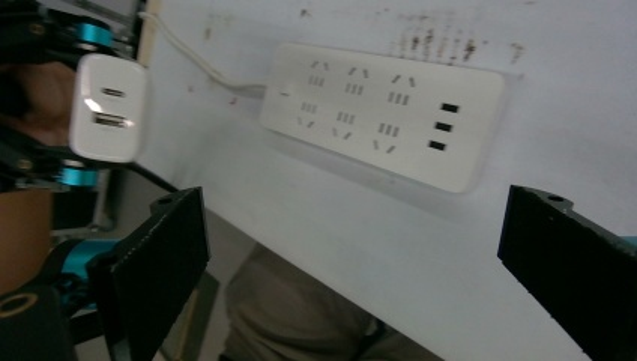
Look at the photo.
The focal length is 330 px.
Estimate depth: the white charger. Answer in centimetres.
About 14.7 centimetres
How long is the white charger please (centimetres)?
About 4.7 centimetres
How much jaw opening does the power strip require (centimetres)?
About 8.3 centimetres
